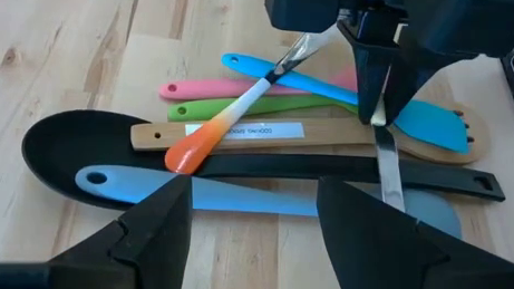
How far is the orange-tipped utensil at (x=221, y=129) from the end effector fingertips? Answer: 15.7 cm away.
what's the forward distance to the wooden spatula at (x=311, y=133) from the fingertips along the gripper's axis Answer: 16.9 cm along the approach axis.
The black spoon at (x=65, y=146): how far in front of the fingers, along the direction the hand points? Answer: Estimated 11.6 cm.
Which sits nearest the claw tips: the light blue spatula at (x=211, y=194) or the teal spatula at (x=311, y=79)? Answer: It's the light blue spatula that's closer.
How far are you from the pink handle at (x=187, y=90)? Measure from the fingertips. Answer: 19.0 cm.
In order to align with the black spoon at (x=65, y=146), should the arm translate left or right? Answer: I'm going with left.
Looking at this frame, how far are the fingertips from the green handle at (x=202, y=111)? Answer: It measures 17.7 cm.
